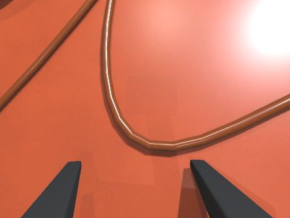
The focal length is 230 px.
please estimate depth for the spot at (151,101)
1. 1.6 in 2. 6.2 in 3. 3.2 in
2
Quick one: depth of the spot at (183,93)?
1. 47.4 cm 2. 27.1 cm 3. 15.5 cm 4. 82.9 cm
3
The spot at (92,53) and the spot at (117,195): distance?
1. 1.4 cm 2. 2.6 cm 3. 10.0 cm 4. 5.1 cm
3
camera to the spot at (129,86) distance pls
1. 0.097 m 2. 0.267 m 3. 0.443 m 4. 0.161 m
4
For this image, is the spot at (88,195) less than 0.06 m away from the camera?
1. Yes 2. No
2
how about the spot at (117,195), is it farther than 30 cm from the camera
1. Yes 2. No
2
